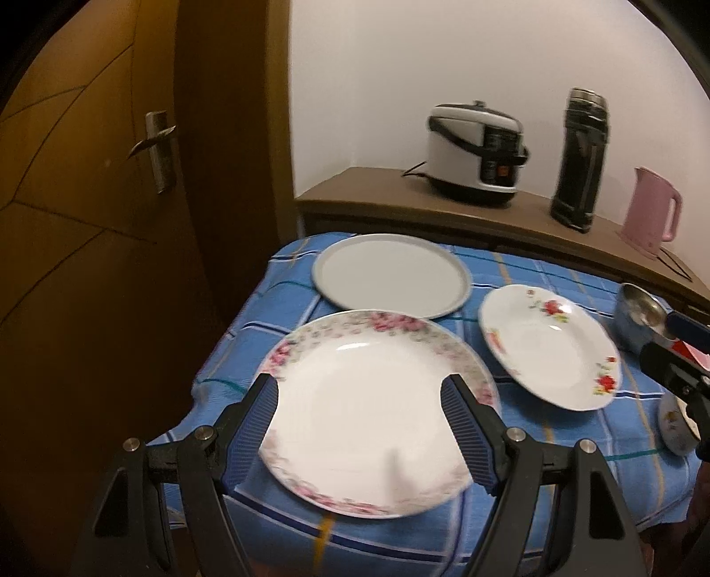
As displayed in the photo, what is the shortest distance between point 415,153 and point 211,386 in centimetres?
78.2

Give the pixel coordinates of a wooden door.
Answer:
(89, 222)

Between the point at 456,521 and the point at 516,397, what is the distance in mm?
116

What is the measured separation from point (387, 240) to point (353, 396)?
27.9 centimetres

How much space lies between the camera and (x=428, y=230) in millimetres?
451

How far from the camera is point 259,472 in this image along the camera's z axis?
14.5 centimetres

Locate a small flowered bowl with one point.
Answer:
(675, 426)

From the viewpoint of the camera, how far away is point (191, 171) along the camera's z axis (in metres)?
0.390

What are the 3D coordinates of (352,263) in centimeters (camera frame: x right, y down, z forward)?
(-0.7, -5.5, 35.6)

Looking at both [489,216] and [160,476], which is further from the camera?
[489,216]

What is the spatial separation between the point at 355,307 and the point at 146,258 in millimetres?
382

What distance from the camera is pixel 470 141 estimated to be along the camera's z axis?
391mm

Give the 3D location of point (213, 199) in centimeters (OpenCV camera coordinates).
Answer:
(-26.2, -19.2, 42.0)

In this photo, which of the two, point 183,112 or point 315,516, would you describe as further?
point 183,112

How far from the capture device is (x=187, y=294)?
483 millimetres

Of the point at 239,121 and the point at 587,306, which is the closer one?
the point at 587,306

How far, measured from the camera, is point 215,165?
1.237 ft

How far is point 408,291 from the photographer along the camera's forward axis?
0.313 meters

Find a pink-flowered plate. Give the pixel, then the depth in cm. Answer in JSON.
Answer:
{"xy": [373, 413], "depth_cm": 18.5}

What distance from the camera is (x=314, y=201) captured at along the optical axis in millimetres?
468
